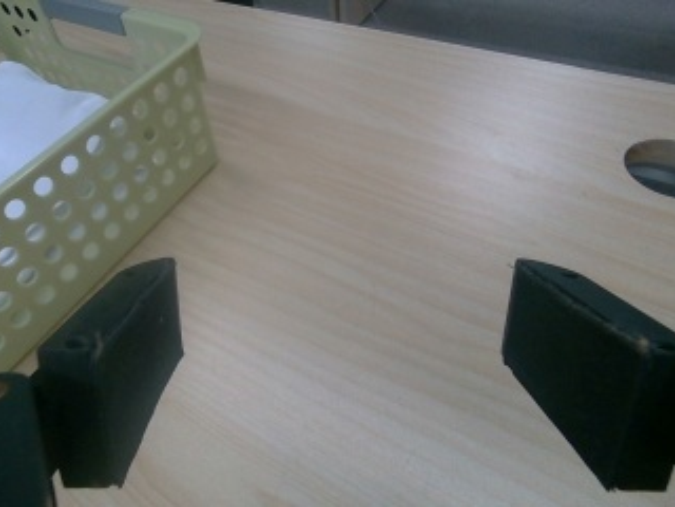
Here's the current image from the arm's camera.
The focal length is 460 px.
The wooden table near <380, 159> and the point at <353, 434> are 0.168 m apart.
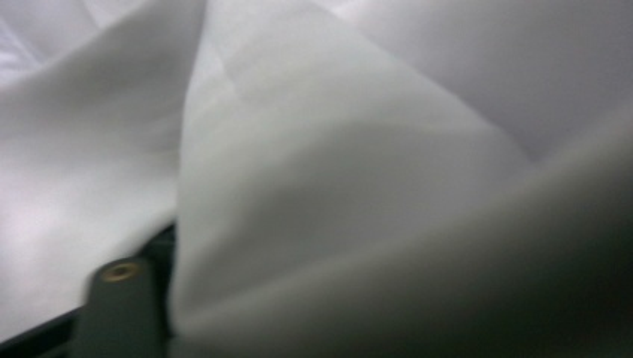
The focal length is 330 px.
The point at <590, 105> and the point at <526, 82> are 0.023 m apart.
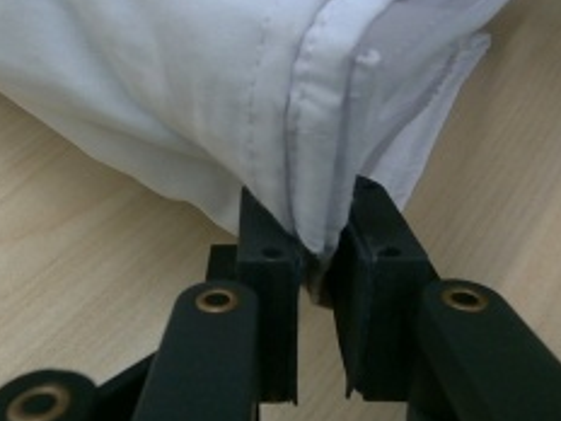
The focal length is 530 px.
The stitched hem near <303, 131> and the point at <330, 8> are 0.019 m apart.
